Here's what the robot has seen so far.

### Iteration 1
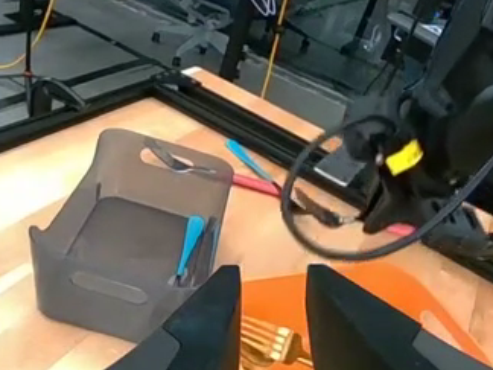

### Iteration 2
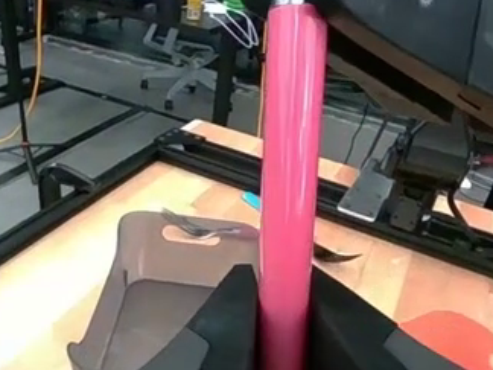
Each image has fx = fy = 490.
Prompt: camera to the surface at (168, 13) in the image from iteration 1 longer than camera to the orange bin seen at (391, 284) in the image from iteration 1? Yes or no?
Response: yes

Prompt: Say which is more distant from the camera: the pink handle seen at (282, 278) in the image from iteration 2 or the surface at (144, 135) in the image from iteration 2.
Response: the surface at (144, 135) in the image from iteration 2

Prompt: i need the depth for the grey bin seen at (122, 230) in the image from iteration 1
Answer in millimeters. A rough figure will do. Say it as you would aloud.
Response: four hundred ninety-three millimetres

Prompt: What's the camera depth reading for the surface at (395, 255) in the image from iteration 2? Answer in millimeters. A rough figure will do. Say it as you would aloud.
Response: six hundred fifteen millimetres

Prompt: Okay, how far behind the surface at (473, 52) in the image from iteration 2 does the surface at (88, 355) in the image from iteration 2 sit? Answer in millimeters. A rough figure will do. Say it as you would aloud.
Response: two hundred eighty-two millimetres

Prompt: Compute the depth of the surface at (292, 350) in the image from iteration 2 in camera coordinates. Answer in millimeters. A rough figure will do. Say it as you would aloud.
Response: eighty-four millimetres

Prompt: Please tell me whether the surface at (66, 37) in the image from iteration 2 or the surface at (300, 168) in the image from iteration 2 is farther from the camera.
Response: the surface at (66, 37) in the image from iteration 2

